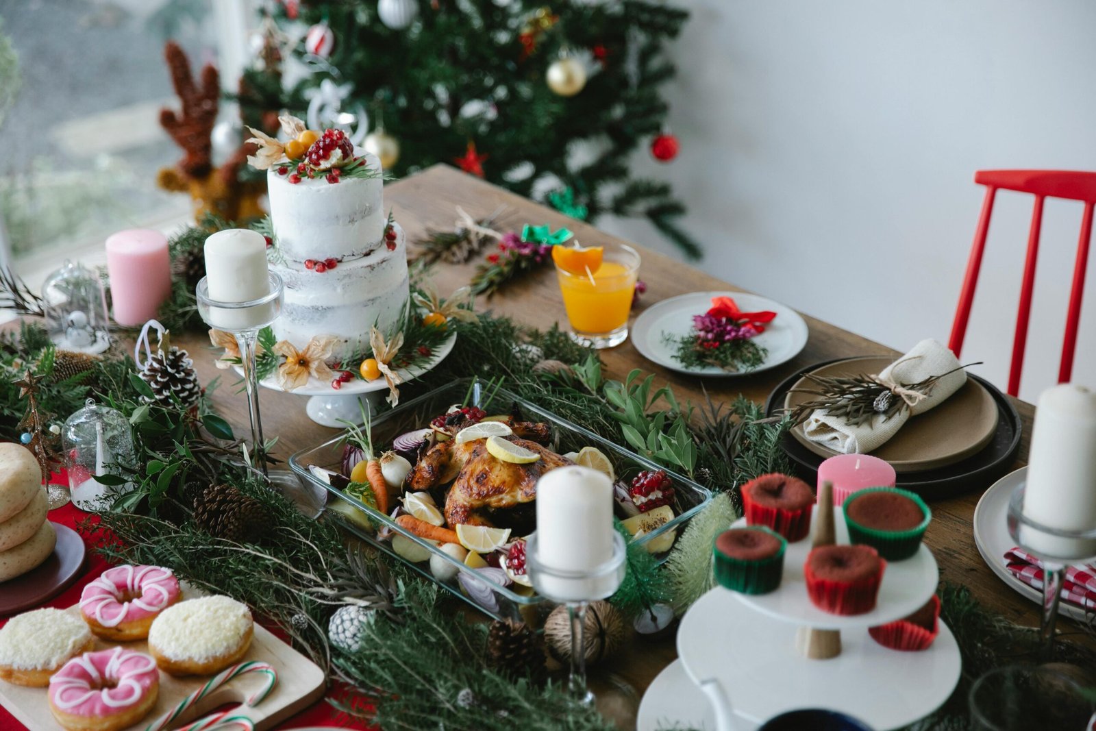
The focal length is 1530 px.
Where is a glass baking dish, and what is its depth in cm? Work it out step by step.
Position in the image: (447, 564)
Opposite edges: (290, 465), (704, 504)
Size in the image = √((704 − 290)² + (504 − 465)²) = 416 px
Real size ≈ 41.5 cm
Distance = focal length × real size ÷ size in the image = 1530 × 41.5 ÷ 416 = 152.6 cm
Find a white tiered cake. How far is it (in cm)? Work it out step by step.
Position in the image: (341, 244)
Opposite edges: (319, 175), (352, 354)
Size in the image = √((352 − 319)² + (354 − 175)²) = 182 px
Real size ≈ 19.5 cm
Distance = focal length × real size ÷ size in the image = 1530 × 19.5 ÷ 182 = 163.9 cm
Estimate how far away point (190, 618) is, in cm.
135.7
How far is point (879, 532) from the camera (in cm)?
119.8
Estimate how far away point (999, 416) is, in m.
1.65
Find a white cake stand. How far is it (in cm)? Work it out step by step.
Position in the image: (352, 391)
Opposite edges: (260, 385), (451, 350)
Size in the image = √((451 − 260)² + (385 − 350)²) = 194 px
Real size ≈ 21.7 cm
Distance = focal length × real size ÷ size in the image = 1530 × 21.7 ÷ 194 = 171.1 cm
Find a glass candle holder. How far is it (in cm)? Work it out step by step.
Position in the image: (246, 342)
Opposite edges: (238, 303), (264, 473)
Size in the image = √((264 − 238)² + (473 − 303)²) = 172 px
Real size ≈ 16.9 cm
Distance = focal length × real size ÷ size in the image = 1530 × 16.9 ÷ 172 = 150.3 cm
